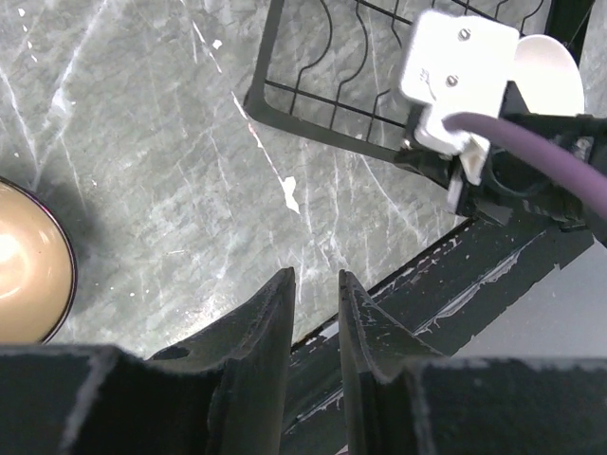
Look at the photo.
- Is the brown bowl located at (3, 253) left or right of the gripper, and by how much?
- Maybe 0.225m left.
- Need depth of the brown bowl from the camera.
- 0.282m.
